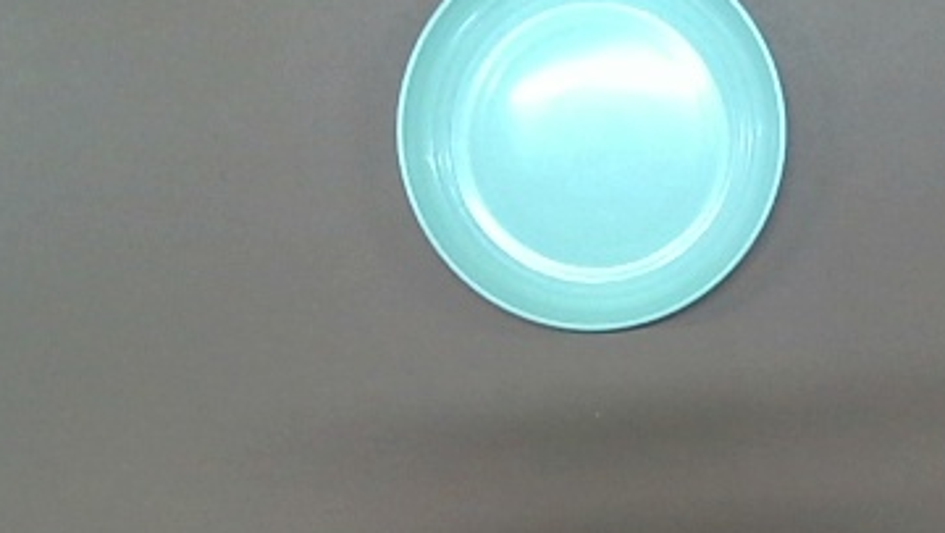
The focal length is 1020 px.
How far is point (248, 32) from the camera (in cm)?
53.9
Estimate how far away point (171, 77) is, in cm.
54.6
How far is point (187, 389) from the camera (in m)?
0.577
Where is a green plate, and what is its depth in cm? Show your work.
Position in the image: (591, 129)
Edges: (397, 132), (786, 132)
Size in the image = 786 - 397 = 389 px
True size ≈ 19.8 cm
Depth = focal length · true size / size in the image = 1020 · 19.8 / 389 = 51.9 cm
